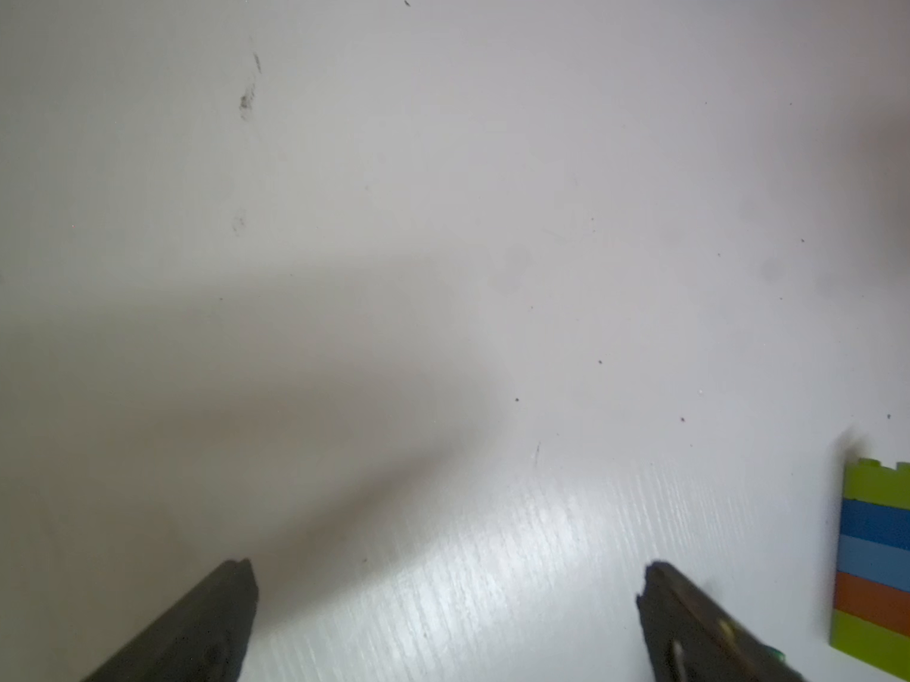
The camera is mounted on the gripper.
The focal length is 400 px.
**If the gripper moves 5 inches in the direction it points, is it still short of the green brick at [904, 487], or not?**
No.

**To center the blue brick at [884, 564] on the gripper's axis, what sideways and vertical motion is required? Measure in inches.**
Move the gripper 9.1 inches right and 3.9 inches down.

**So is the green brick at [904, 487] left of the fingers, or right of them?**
Right!

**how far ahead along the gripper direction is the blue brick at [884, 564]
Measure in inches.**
Estimated 3.1 inches.

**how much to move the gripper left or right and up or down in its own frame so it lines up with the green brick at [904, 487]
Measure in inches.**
You'd move 9.7 inches right and 2.7 inches down.

